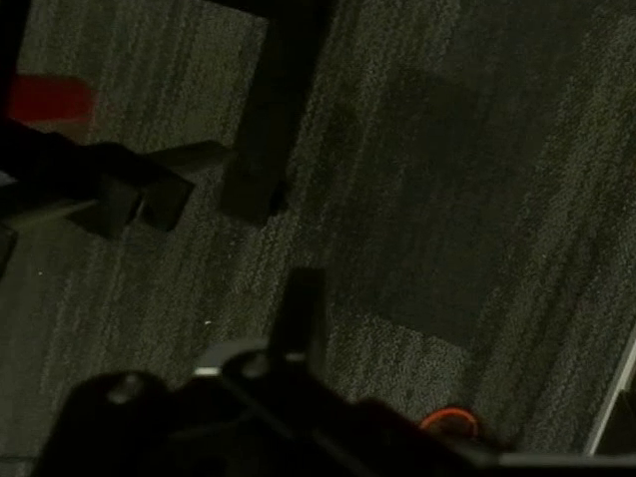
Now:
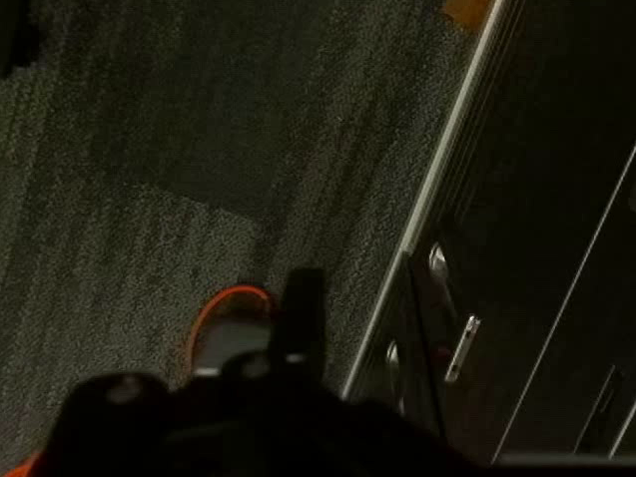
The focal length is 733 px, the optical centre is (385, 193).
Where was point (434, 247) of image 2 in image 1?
out of view
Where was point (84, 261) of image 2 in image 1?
hidden
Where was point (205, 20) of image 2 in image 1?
[424, 171]
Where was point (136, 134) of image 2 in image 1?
[361, 269]
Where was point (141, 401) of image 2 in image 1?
on the gripper
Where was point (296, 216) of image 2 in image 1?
[501, 344]
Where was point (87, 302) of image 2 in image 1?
hidden
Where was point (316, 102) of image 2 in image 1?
[522, 241]
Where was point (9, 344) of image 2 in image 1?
hidden
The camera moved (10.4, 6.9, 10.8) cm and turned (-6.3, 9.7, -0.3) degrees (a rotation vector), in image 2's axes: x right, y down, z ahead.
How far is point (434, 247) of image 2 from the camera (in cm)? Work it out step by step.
In image 1: out of view, so can't triangulate
Estimated depth ≈ 67.8 cm
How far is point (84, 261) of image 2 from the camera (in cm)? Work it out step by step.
In image 1: hidden, so can't triangulate
Estimated depth ≈ 98.4 cm
